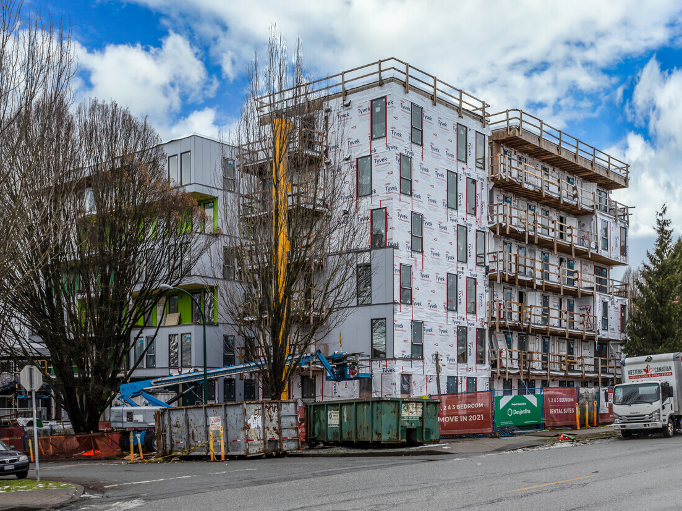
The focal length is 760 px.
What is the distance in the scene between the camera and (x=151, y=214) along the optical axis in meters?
31.1

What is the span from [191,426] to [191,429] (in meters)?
0.13

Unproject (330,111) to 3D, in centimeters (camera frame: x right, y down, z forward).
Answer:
(-49, -669, 3518)

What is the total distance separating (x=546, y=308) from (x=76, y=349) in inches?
994

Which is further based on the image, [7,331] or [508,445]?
[7,331]

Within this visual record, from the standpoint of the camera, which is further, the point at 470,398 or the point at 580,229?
the point at 580,229

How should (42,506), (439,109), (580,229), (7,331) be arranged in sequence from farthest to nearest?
1. (580,229)
2. (439,109)
3. (7,331)
4. (42,506)

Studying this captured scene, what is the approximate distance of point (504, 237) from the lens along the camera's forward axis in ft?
140

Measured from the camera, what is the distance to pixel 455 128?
39.7 metres

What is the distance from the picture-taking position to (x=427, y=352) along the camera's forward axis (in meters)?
36.2

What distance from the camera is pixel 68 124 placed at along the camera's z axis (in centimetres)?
2803

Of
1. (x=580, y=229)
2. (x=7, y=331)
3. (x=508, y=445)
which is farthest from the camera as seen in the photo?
(x=580, y=229)

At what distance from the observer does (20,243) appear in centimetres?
2363

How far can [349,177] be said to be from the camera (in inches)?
1451

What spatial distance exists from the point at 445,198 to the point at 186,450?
1894 cm

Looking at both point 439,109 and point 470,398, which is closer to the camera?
point 470,398

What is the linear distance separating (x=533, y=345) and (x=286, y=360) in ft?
64.0

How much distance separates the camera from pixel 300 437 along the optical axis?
2846 cm

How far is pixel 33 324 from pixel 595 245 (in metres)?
34.3

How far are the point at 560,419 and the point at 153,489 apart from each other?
19839mm

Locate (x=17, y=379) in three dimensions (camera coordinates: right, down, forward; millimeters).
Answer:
(-18925, 7223, 44136)

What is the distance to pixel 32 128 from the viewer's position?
68.3ft

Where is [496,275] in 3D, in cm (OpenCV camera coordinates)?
(832, 106, 4057)
